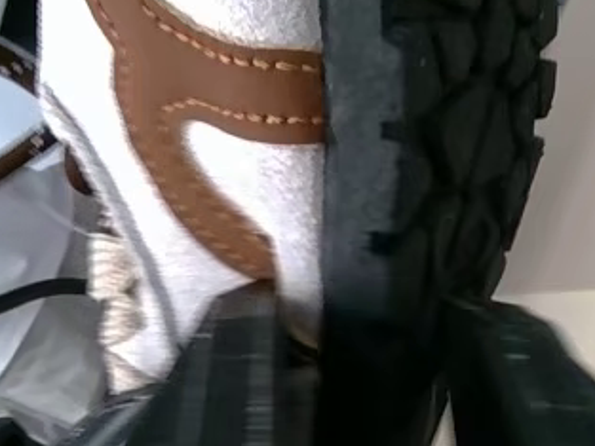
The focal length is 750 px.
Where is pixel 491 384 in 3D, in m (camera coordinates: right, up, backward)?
(0.022, -0.018, -0.083)

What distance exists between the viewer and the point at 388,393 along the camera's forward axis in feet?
0.346

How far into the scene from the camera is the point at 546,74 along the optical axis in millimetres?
134

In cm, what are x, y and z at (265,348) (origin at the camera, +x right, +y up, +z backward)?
(-0.4, -1.5, -9.0)

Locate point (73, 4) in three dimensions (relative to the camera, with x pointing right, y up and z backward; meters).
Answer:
(-0.030, 0.029, -0.103)

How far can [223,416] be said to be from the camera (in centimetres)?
7.5

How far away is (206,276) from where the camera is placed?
0.362 feet

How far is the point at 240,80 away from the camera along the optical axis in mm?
99

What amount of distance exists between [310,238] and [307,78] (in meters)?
0.021

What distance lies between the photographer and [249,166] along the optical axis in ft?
0.336

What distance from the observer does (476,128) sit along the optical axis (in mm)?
108

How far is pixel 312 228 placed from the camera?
103mm

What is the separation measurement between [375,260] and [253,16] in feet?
0.114

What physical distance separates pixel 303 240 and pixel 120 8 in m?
0.039

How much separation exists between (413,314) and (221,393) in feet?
0.114

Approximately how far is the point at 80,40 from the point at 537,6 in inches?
2.82

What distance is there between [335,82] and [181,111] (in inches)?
0.84

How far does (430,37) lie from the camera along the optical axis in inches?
3.81
